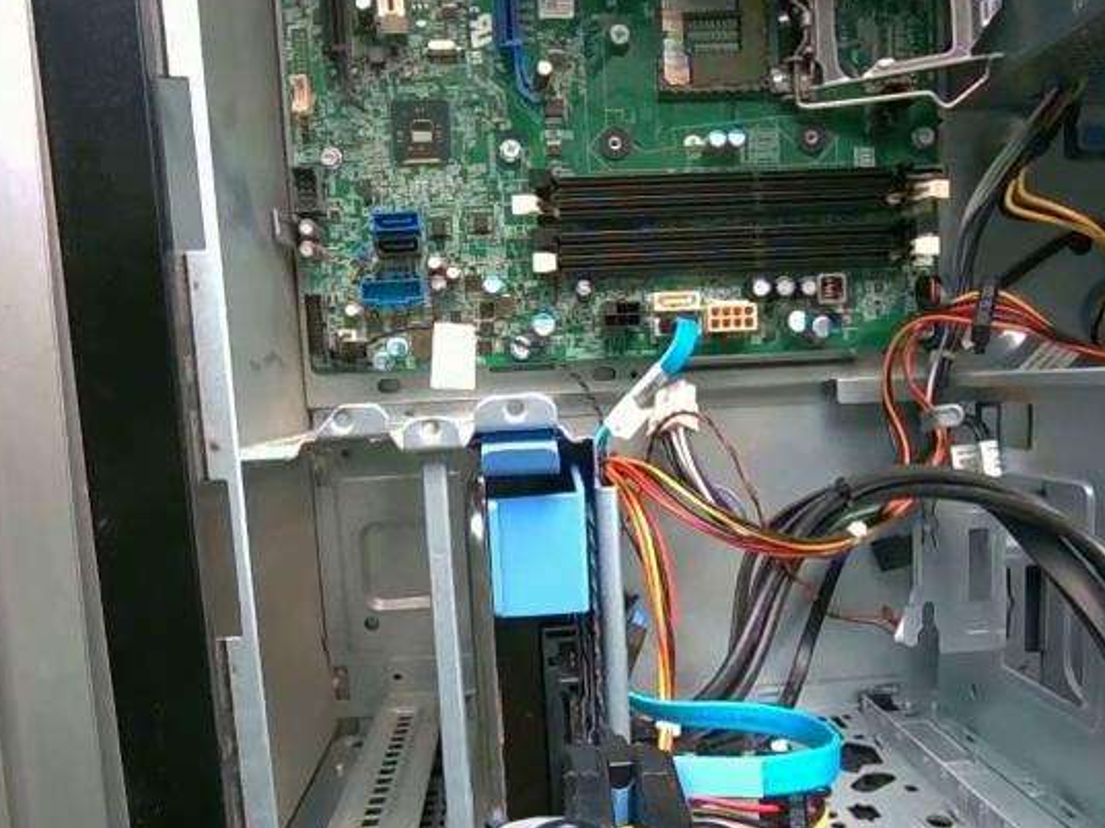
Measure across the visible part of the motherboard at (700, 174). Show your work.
True size ≈ 24.4 cm
Edges: (291, 174), (933, 174)
Size in pixels = 933 − 291 = 642 px
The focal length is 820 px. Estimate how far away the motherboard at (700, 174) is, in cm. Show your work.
Distance = focal length × true size / size in pixels = 820 × 24.4 / 642 = 31.2 cm
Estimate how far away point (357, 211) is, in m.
0.311
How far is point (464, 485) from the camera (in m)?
0.189
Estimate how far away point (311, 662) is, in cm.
30.7
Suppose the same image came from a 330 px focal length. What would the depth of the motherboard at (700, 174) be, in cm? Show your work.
Distance = focal length × true size / size in pixels = 330 × 24.4 / 642 = 12.5 cm
